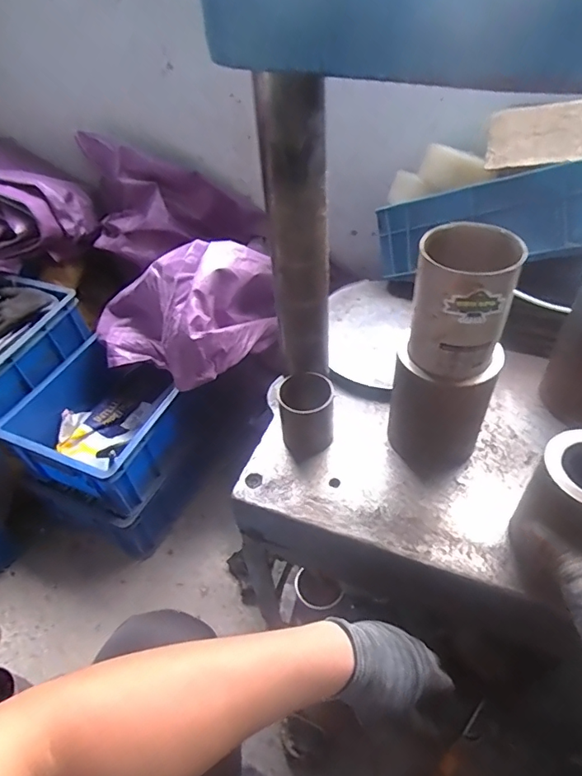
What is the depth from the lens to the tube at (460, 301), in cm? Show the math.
Edge pixels: (467, 221), (467, 380)
True size parallel to the image plane ≈ 16.0 cm
Size in the image = 380 - 221 = 159 px
Focal length ≈ 490 px
Depth = focal length · true size / size in the image = 490 · 16.0 / 159 = 49.3 cm
